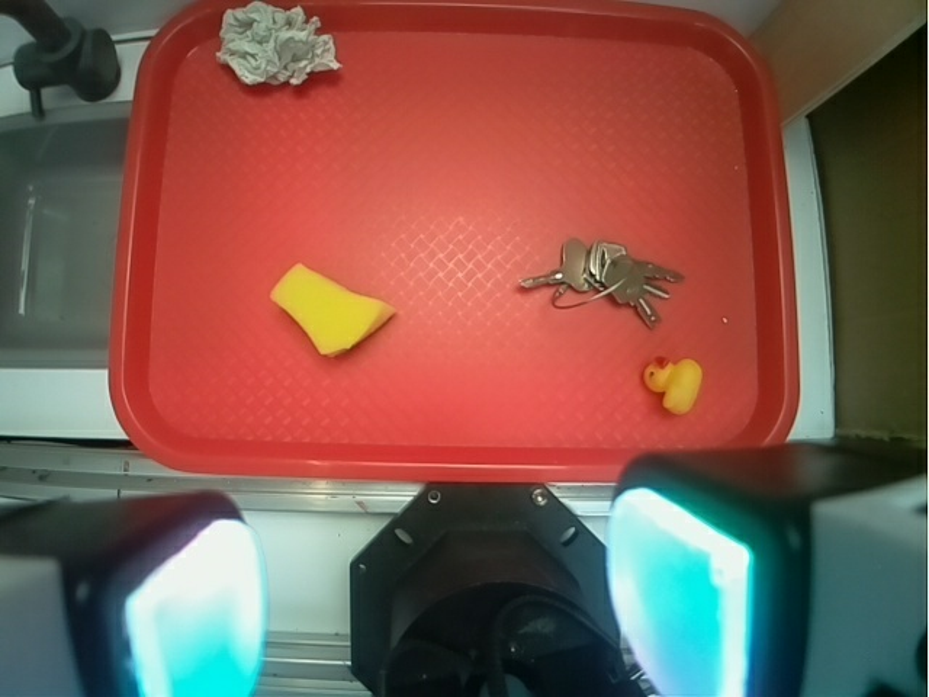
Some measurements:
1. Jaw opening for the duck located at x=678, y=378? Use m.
The duck located at x=678, y=378: about 0.029 meters.
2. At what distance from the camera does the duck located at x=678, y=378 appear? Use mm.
266 millimeters or so.
